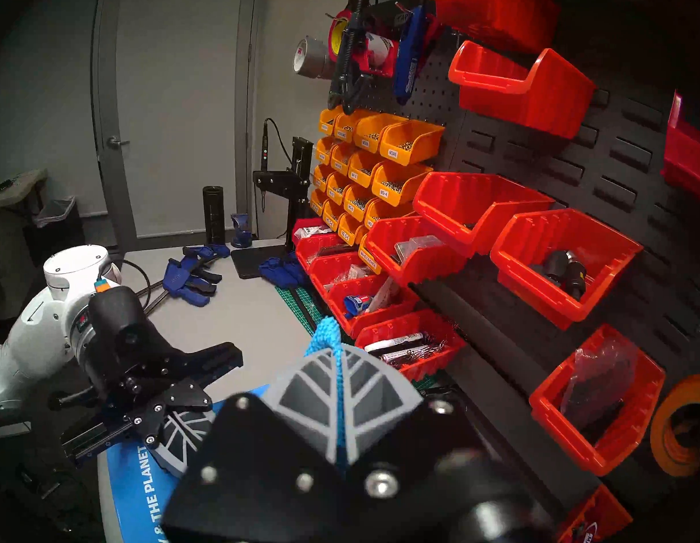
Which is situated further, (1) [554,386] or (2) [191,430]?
(1) [554,386]

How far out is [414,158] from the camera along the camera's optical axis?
480 mm

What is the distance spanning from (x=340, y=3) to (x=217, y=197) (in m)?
0.827

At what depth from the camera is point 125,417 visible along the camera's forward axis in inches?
6.70

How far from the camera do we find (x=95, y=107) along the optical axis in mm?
1452

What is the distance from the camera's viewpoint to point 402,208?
22.55 inches

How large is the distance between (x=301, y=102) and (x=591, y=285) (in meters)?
1.370

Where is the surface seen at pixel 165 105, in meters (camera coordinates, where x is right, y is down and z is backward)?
(-1.284, -1.165, -1.702)

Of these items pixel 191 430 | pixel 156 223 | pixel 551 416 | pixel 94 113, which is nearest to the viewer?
pixel 191 430

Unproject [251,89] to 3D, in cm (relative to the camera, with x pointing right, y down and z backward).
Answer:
(-72.2, -134.7, -189.8)

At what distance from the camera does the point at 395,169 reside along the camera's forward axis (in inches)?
22.19

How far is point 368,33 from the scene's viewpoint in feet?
1.560

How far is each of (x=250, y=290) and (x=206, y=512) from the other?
74.0 cm

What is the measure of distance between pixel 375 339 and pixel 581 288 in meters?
0.327

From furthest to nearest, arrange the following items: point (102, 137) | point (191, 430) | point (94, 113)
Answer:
point (102, 137), point (94, 113), point (191, 430)

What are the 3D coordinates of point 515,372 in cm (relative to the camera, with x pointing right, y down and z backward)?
(26.3, 15.8, -41.8)

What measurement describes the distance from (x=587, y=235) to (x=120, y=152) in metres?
2.523

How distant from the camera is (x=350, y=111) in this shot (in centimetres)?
51.2

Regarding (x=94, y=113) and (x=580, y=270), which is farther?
(x=94, y=113)

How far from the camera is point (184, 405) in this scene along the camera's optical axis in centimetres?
17.9

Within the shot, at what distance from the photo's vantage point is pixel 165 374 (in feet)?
0.629

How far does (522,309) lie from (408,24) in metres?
0.469

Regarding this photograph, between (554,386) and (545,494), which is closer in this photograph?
(554,386)
